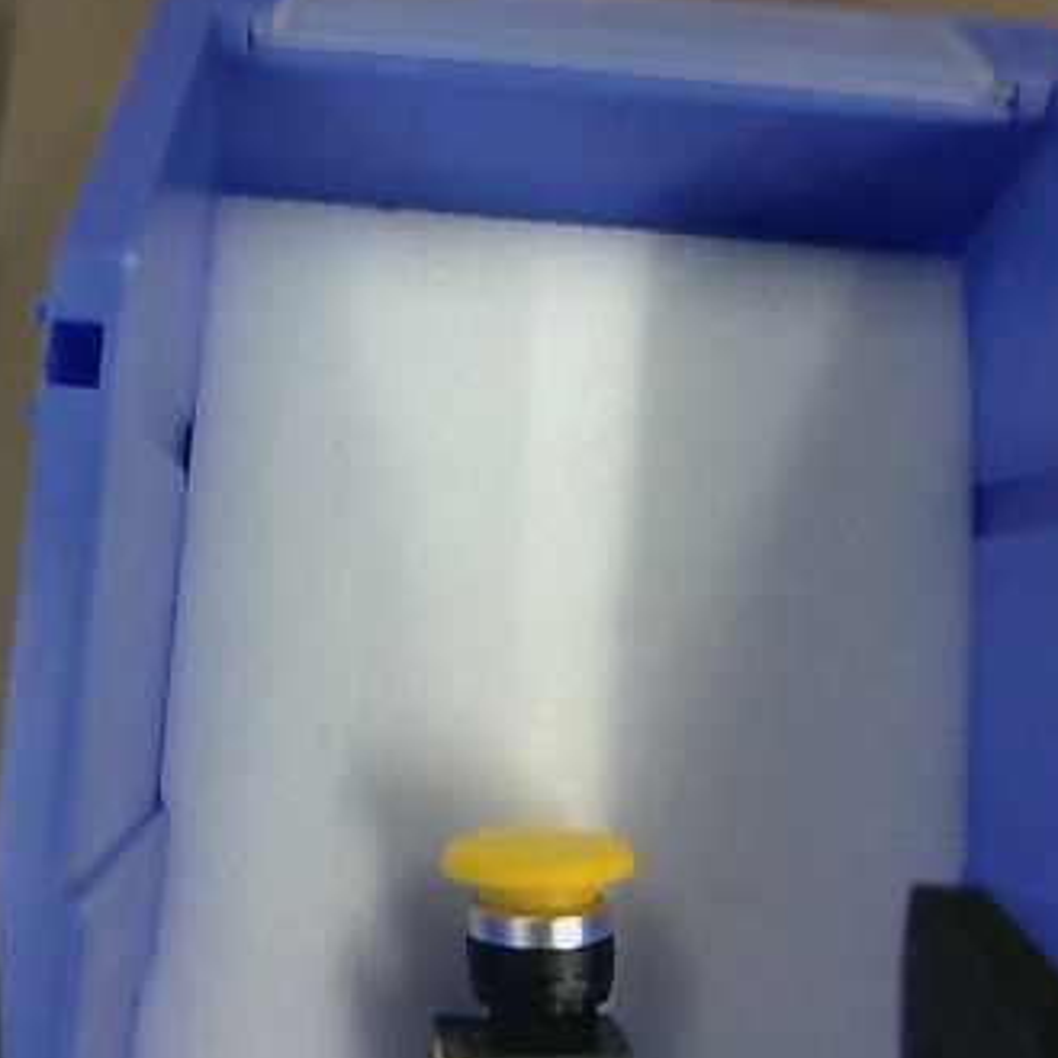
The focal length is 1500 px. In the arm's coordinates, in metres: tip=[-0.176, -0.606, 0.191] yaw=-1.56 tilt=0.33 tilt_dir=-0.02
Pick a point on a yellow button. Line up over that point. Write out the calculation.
Yellow button: at (541, 873)
Going straight down, the gripper lands at: (385, 826)
Gap right in the picture ≈ 0.029 m
Gap up in the picture ≈ -0.007 m
Picture right, in the arm's axes = (cos(yaw), sin(yaw)) = (cos(-1.56), sin(-1.56)) = (0.011, -1.000)
Picture up, in the arm's axes = (-sin(yaw), cos(yaw)) = (1.000, 0.011)
Move = gap right × picture right + gap up × picture up = 0.029 × (0.011, -1.000) + (-0.007) × (1.000, 0.011) = (-0.007, -0.029) m
New position = tip + move = (-0.176, -0.606) + (-0.007, -0.029) = (-0.183, -0.635) m
Distance to move = √((-0.007)² + (-0.029)²) = 0.030 m
Lined up before moving (within 0.02 m)? 0.030 ≥ 0.02, so no
